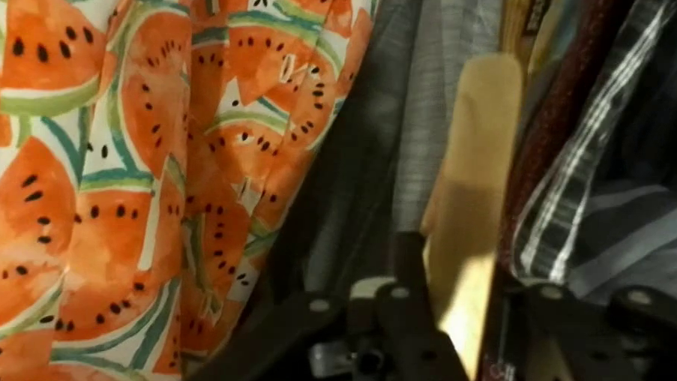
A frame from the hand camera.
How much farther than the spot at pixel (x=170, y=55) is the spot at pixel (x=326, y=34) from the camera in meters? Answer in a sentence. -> The extra depth of the spot at pixel (x=326, y=34) over the spot at pixel (x=170, y=55) is 0.099 m.
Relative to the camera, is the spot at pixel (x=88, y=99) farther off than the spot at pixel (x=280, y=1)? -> no
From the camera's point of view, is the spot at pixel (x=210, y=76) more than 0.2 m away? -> yes
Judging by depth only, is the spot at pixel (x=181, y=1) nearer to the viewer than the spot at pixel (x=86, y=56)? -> no
